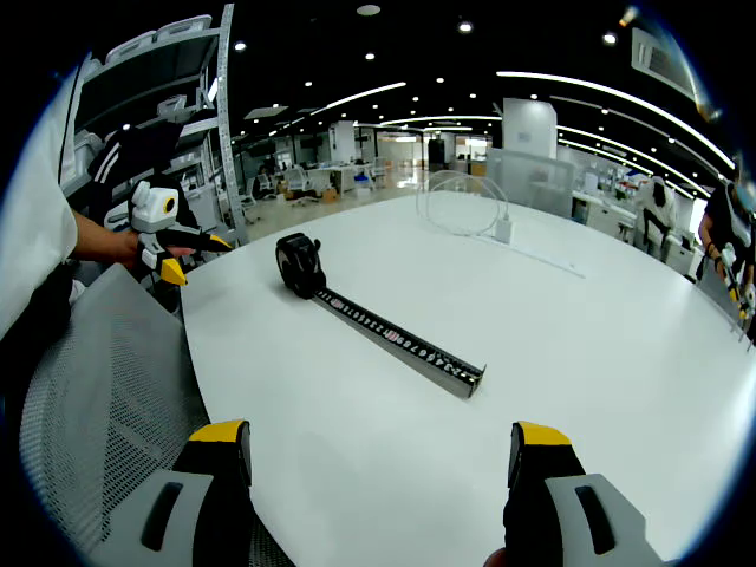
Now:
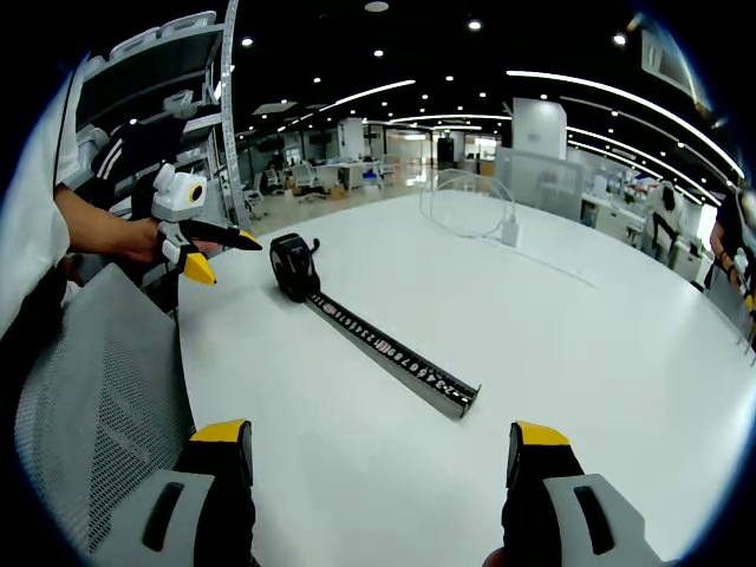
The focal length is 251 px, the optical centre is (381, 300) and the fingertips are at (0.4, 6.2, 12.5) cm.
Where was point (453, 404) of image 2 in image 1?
[461, 384]
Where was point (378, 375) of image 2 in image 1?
[385, 363]
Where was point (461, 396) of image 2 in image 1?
[468, 377]
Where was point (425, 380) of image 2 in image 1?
[434, 364]
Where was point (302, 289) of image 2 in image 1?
[309, 286]
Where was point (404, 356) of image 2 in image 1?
[413, 343]
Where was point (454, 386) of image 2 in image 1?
[461, 368]
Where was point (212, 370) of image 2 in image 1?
[220, 367]
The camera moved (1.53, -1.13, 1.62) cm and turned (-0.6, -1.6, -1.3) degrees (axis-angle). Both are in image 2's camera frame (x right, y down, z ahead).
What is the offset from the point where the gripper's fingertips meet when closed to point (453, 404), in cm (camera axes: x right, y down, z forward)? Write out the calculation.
Same point in image 1: (461, 384)
Lens distortion: too large to triangulate
Depth ≈ 18.7 cm
Right of the camera ≈ 5.9 cm
Down from the camera ≈ 8.5 cm
From the fingertips = (right, down, depth) - fingertips = (5.9, 8.5, 18.7) - (0.4, 6.2, 12.5) = (5.5, 2.3, 6.2) cm
Between the fingers? no
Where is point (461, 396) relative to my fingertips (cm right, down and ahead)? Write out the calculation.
Same point in image 1: (468, 377)
Lens distortion: too large to triangulate
Depth ≈ 18.4 cm
Right of the camera ≈ 6.4 cm
Down from the camera ≈ 7.7 cm
From the fingertips = (right, down, depth) - fingertips = (6.4, 7.7, 18.4) - (0.4, 6.2, 12.5) = (6.0, 1.5, 5.9) cm
Between the fingers? no
